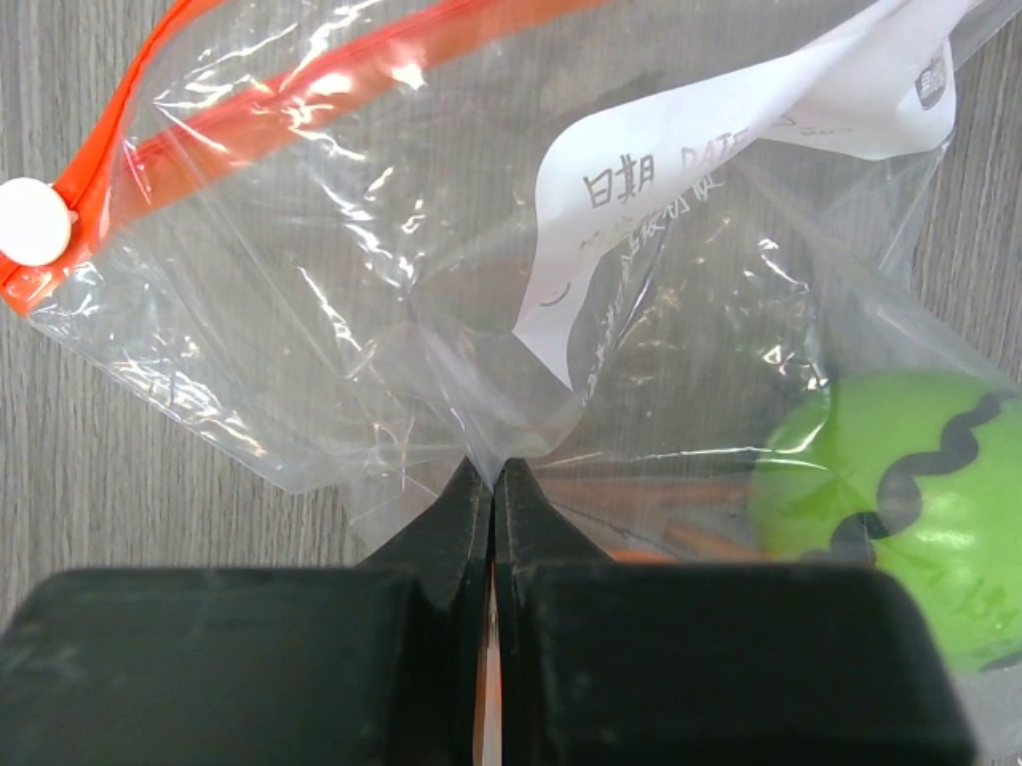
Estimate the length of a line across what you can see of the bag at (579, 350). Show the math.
Real size ≈ 29.4 cm
Opposite edges: (75, 350), (970, 350)
Apparent size = 970 - 75 = 895 px
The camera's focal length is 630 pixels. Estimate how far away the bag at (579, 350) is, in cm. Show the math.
Depth = focal length × real size / apparent size = 630 × 29.4 / 895 = 20.7 cm
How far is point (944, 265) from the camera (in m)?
0.211
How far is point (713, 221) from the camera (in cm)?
19.7
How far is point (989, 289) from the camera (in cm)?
21.3
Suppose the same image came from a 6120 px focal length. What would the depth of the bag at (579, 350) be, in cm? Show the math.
Depth = focal length × real size / apparent size = 6120 × 29.4 / 895 = 201.0 cm
